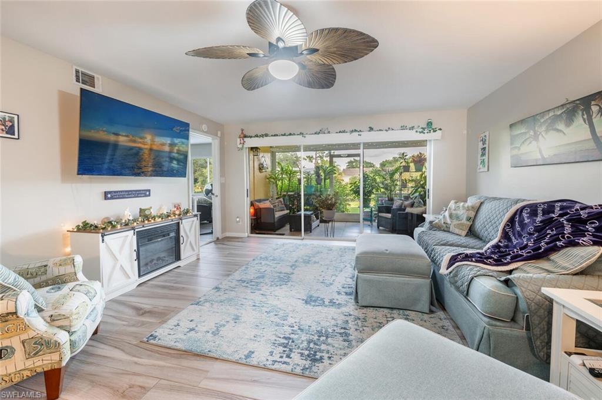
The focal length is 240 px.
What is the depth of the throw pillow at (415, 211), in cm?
457.8
